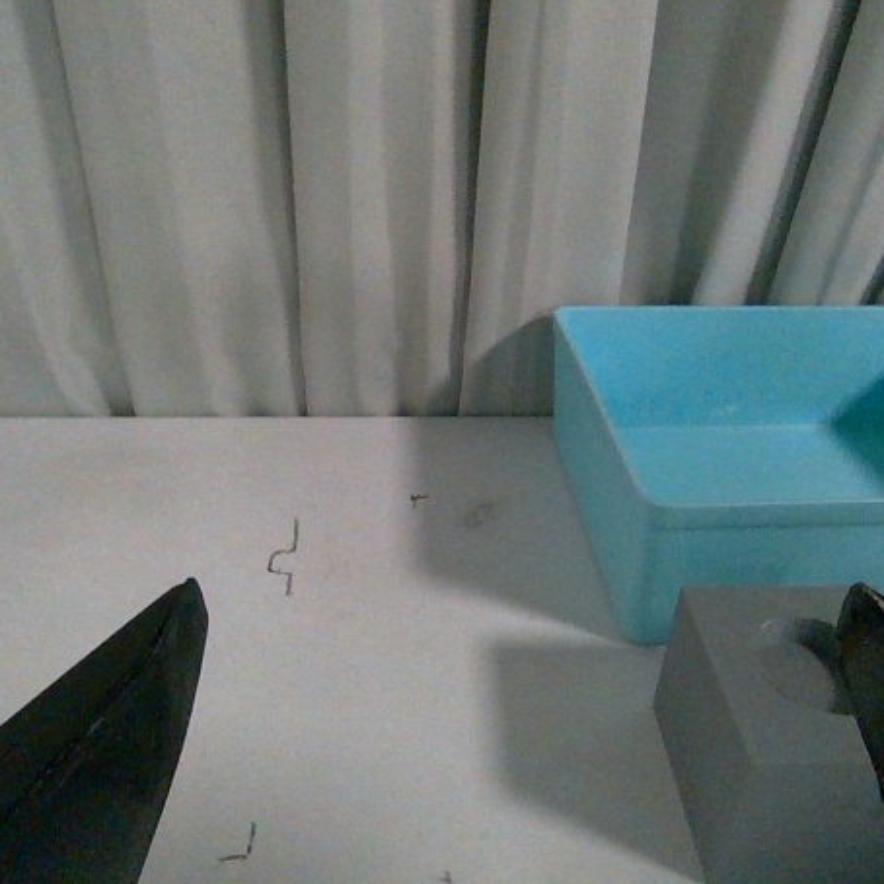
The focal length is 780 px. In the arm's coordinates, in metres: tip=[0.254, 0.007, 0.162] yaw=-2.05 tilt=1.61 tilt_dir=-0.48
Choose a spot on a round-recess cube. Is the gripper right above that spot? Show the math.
Round-recess cube: pixel (768, 748)
Spot straight below the gripper: below the image
Offset right in the image ≈ 0.115 m
Offset up in the image ≈ 0.108 m
Image right, in the arm's axes = (cos(yaw), sin(yaw)) = (cos(-2.05), sin(-2.05)) = (-0.461, -0.887)
Image up, in the arm's axes = (-sin(yaw), cos(yaw)) = (0.887, -0.461)
Move = offset right * image right + offset up * image up = 0.115 * (-0.461, -0.887) + 0.108 * (0.887, -0.461) = (0.043, -0.152) m
Target = tip + move = (0.254, 0.007) + (0.043, -0.152) = (0.297, -0.145) m
Length of the move = sqrt(0.043^2 + (-0.152)^2) = 0.158 m
Lined up (within 0.02 m)? 0.158 >= 0.02, so no
